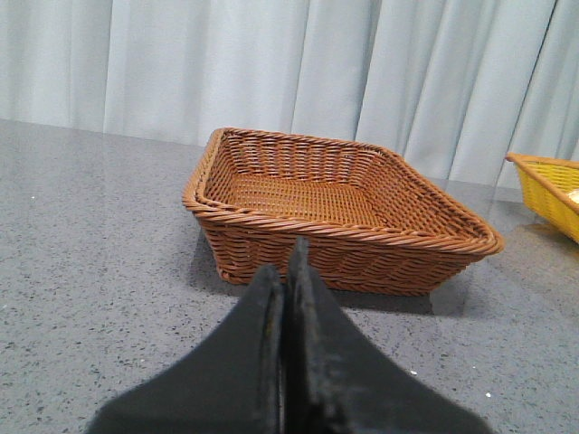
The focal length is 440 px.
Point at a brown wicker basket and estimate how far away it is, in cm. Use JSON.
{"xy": [344, 237], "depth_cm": 29.9}
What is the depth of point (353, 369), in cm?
6.5
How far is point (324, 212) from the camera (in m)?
0.506
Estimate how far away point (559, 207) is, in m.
0.544
